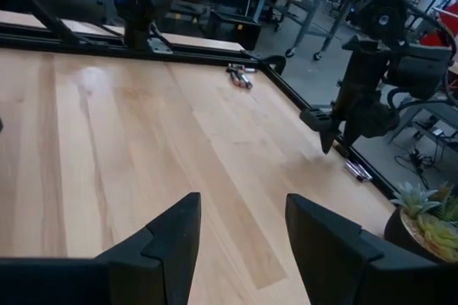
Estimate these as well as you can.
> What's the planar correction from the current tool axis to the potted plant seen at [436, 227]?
11.1 inches to the right and 6.5 inches down.
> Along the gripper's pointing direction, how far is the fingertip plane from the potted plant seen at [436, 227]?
8.3 inches.
